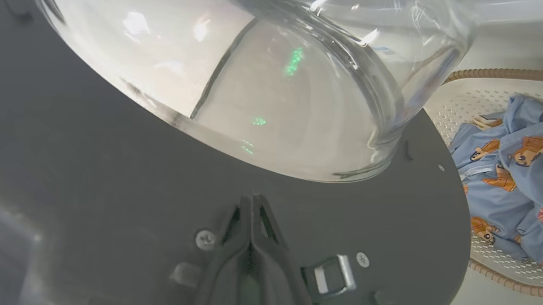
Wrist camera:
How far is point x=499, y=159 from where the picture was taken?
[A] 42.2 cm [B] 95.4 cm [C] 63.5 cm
[A] 42.2 cm

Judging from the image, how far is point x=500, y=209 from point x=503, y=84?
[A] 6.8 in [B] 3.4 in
[A] 6.8 in

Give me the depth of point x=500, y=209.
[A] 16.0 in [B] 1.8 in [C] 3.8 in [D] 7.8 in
[A] 16.0 in

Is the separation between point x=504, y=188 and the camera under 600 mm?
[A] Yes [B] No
[A] Yes

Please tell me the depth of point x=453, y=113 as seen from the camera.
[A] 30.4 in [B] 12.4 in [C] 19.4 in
[C] 19.4 in

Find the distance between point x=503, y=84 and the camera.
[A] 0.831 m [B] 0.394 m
[B] 0.394 m

